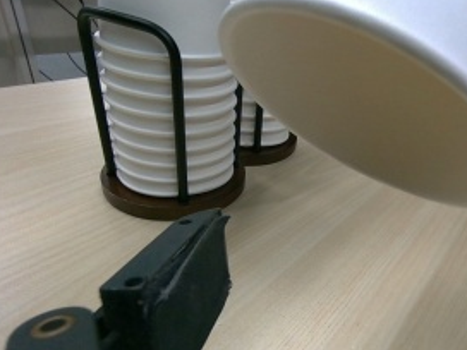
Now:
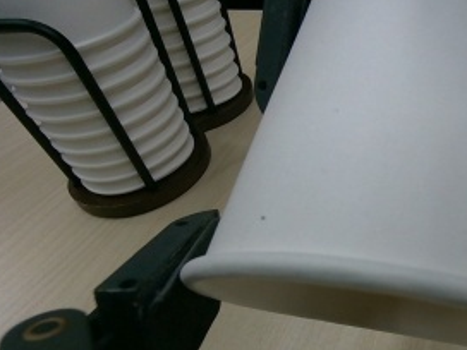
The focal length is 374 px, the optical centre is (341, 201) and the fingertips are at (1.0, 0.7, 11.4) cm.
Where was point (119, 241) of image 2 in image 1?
[133, 238]
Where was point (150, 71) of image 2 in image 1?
[224, 98]
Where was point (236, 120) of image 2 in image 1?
[274, 165]
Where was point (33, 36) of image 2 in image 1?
[151, 37]
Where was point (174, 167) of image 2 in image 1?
[210, 187]
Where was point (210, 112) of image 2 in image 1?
[254, 150]
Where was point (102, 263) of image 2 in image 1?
[108, 256]
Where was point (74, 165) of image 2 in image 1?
[121, 155]
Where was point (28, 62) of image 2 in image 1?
[130, 55]
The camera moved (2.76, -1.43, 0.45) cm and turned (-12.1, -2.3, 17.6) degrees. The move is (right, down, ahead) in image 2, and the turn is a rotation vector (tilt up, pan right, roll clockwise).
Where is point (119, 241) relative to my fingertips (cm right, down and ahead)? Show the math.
In image 1: (133, 238)
Lens distortion: small
Without the rotation = (133, 238) rotated by (12.1, 2.3, -17.6) degrees = (163, 217)
Disparity in x = 163 - 119 = 44 px
Pixels from centre = 163 - 341 = -178 px
Depth = (focal length * move right - pixels from centre * move ahead) / disparity = (374 * 2.76 - (-178) * 0.45) / 44 = (1032.24 - (-80.1)) / 44 = 1112.34 / 44 = 25.3 cm
Right of the camera = (x - centre x) * depth / focal length = (119 - 341) * 25.3 / 374 = -15.0 cm
Down from the camera = (y - centre y) * depth / focal length = (241 - 201) * 25.3 / 374 = 2.7 cm
From the fingertips = (right, down, depth) - fingertips = (-15.0, 2.7, 25.3) - (1.0, 0.7, 11.4) = (-16.0, 2.0, 13.9) cm
Would closing now pinch that exact spot? no
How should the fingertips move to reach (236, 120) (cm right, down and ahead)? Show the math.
In image 1: (274, 165)
Lens distortion: small
Without the rotation = (274, 165) rotated by (12.1, 2.3, -17.6) degrees = (267, 105)
Disparity in x = 267 - 236 = 31 px
Pixels from centre = 267 - 341 = -74 px
Depth = (focal length * move right - pixels from centre * move ahead) / disparity = (374 * 2.76 - (-74) * 0.45) / 31 = (1032.24 - (-33.3)) / 31 = 1065.54 / 31 = 34.4 cm
Right of the camera = (x - centre x) * depth / focal length = (236 - 341) * 34.4 / 374 = -9.7 cm
Down from the camera = (y - centre y) * depth / focal length = (120 - 201) * 34.4 / 374 = -7.5 cm
From the fingertips = (right, down, depth) - fingertips = (-9.7, -7.5, 34.4) - (1.0, 0.7, 11.4) = (-10.7, -8.2, 23.0) cm
Would closing now pinch that exact spot? no
